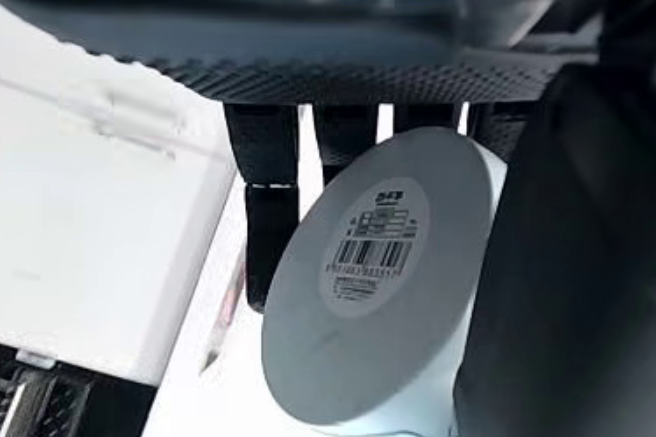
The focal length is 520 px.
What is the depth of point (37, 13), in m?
0.057
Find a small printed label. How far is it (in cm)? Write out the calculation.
Position in the image: (376, 246)
Opposite edges: (339, 315), (412, 179)
Size in the image = √((412 - 339)² + (315 - 179)²) = 154 px
Real size ≈ 3.3 cm
Distance = focal length · real size / size in the image = 520 · 3.3 / 154 = 11.1 cm
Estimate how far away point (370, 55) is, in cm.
6.1
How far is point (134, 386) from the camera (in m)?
0.839
